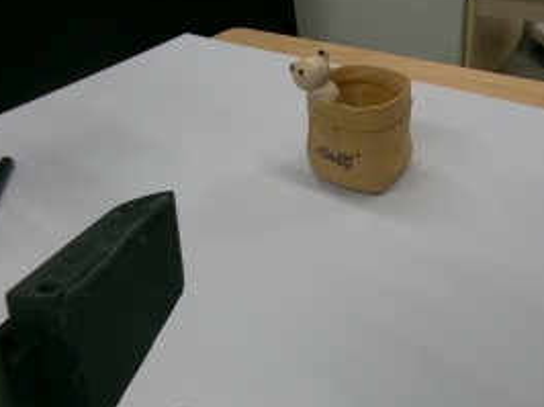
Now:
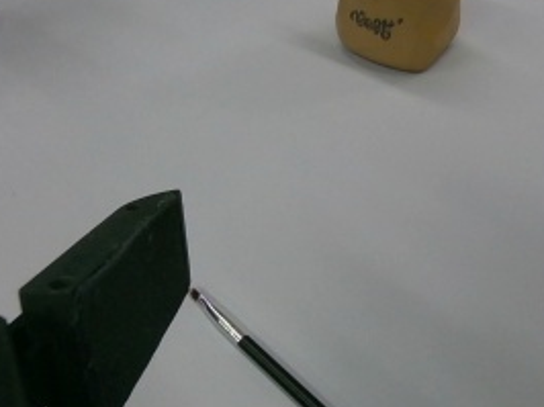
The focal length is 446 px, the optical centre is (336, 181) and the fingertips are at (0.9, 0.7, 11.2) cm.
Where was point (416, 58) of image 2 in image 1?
[375, 182]
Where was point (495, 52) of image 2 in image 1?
[446, 170]
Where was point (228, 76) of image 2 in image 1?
[214, 206]
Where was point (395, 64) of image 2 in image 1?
[359, 188]
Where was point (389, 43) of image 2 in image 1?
[352, 172]
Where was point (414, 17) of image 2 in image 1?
[369, 151]
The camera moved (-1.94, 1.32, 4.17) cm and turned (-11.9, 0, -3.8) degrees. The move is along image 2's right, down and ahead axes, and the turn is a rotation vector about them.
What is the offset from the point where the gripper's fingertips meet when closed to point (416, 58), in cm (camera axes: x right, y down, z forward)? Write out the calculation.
Same point in image 1: (375, 182)
Lens distortion: small
Corrected for the turn = (375, 182) rotated by (11.9, 0, 3.8) degrees = (379, 91)
Disparity in x = 379 − 416 = -37 px
Pixels from centre = 379 − 336 = 43 px
Depth = (focal length × move right − pixels from centre × move ahead) ÷ disparity = (446 × (-1.94) − 43 × 4.17) ÷ (-37) = (-865.24 − 179.31) ÷ (-37) = -1044.55 ÷ (-37) = 28.2 cm
Right of the camera = (x − centre x) × depth ÷ focal length = (416 − 336) × 28.2 ÷ 446 = 5.1 cm
Down from the camera = (y − centre y) × depth ÷ focal length = (58 − 181) × 28.2 ÷ 446 = -7.8 cm
From the fingertips = (right, down, depth) − fingertips = (5.1, -7.8, 28.2) − (0.9, 0.7, 11.2) = (4.2, -8.5, 17.0) cm
Would closing now pinch that exact spot? no
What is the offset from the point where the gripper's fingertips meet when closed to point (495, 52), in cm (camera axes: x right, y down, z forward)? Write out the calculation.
Same point in image 1: (446, 170)
Lens distortion: small
Corrected for the turn = (446, 170) rotated by (11.9, 0, 3.8) degrees = (452, 83)
Disparity in x = 452 − 495 = -43 px
Pixels from centre = 452 − 336 = 116 px
Depth = (focal length × move right − pixels from centre × move ahead) ÷ disparity = (446 × (-1.94) − 116 × 4.17) ÷ (-43) = (-865.24 − 483.72) ÷ (-43) = -1348.96 ÷ (-43) = 31.4 cm
Right of the camera ≈ 11.3 cm
Down from the camera ≈ -9.2 cm
From the fingertips = (right, down, depth) − fingertips = (11.3, -9.2, 31.4) − (0.9, 0.7, 11.2) = (10.4, -9.9, 20.2) cm
Would closing now pinch that exact spot? no
